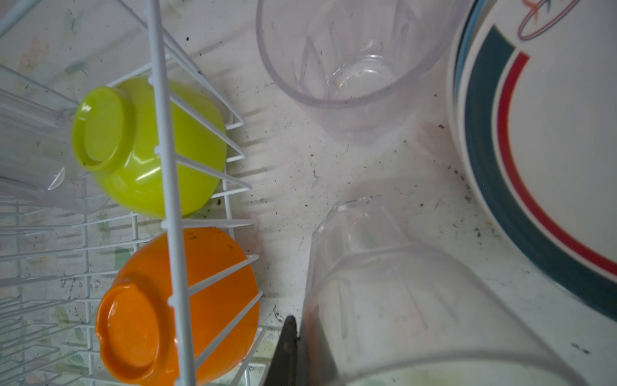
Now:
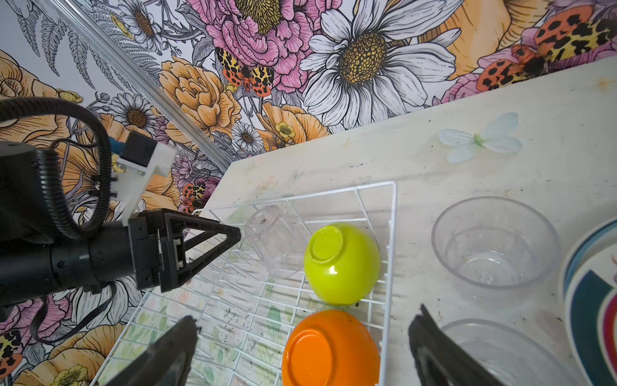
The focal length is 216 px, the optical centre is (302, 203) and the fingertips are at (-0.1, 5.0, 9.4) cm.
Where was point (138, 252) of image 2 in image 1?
out of view
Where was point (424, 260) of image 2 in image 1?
[287, 104]
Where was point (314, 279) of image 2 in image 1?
[117, 196]
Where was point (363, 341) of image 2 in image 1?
[218, 256]
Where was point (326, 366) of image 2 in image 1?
[153, 330]
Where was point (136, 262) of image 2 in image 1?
out of view
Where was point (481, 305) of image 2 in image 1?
[358, 141]
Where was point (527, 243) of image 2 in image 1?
[413, 9]
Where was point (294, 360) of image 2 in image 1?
[114, 335]
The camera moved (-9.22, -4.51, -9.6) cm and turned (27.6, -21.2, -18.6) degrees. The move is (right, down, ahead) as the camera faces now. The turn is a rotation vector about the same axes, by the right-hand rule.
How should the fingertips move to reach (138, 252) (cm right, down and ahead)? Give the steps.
Same point in image 1: out of view, so can't triangulate
Estimated depth ~ 19.7 cm
Right of the camera ~ -14.9 cm
Down from the camera ~ 4.1 cm
Offset = (right, down, depth) - fingertips = (-14.9, 4.1, 19.7) - (-0.1, 5.0, 9.4) = (-14.8, -0.9, 10.3) cm
Would the fingertips close on that exact spot? no
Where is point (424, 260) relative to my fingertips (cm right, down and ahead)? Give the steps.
Same point in image 1: (287, 104)
Lens distortion: small
Without the rotation = (287, 104) rotated by (-27.6, 21.2, 18.6) degrees = (382, 225)
Disparity in x = 382 - 424 = -42 px
Pixels from centre = 382 - 302 = 80 px
Depth = (focal length * move right - pixels from centre * move ahead) / disparity = (216 * (-9.22) - 80 * (-9.6)) / (-42) = (-1991.52 - (-768)) / (-42) = -1223.52 / (-42) = 29.1 cm
Right of the camera ~ 16.5 cm
Down from the camera ~ 7.0 cm
Offset = (right, down, depth) - fingertips = (16.5, 7.0, 29.1) - (-0.1, 5.0, 9.4) = (16.6, 2.0, 19.7) cm
Would the fingertips close on that exact spot? no
